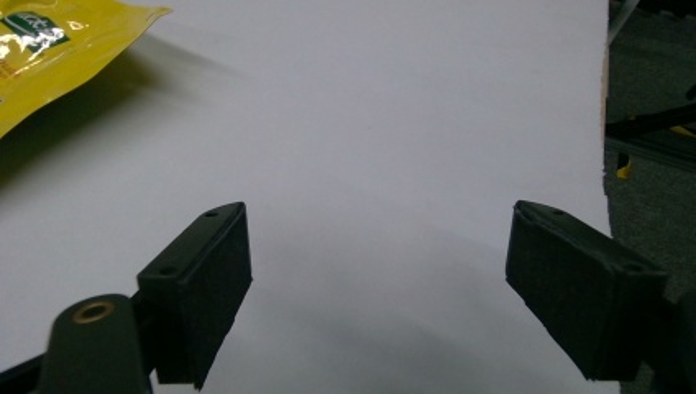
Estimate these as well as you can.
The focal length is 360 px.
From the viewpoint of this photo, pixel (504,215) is sixteen centimetres away.
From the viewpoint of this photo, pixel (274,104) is twenty centimetres away.
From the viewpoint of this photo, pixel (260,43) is twenty-three centimetres away.
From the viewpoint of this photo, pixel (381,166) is seventeen centimetres away.
